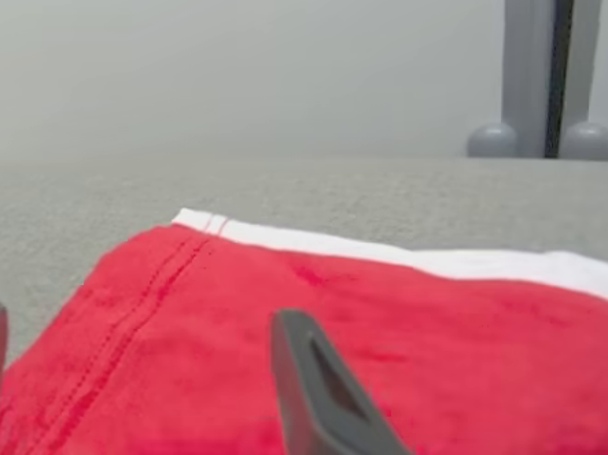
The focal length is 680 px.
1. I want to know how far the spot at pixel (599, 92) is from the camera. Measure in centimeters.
58.9 centimeters.
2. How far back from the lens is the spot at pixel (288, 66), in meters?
0.649 meters.
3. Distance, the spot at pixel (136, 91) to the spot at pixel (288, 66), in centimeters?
17.5 centimeters.
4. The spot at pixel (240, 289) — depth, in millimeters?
193 millimeters.
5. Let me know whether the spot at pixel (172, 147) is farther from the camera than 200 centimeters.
Nope.
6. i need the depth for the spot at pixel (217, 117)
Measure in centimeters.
70.3 centimeters.
